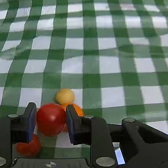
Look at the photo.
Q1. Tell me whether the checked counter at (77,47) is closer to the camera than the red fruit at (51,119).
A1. No

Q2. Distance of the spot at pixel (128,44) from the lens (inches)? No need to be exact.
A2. 13 in

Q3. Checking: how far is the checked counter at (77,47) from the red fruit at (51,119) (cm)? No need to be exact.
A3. 21 cm

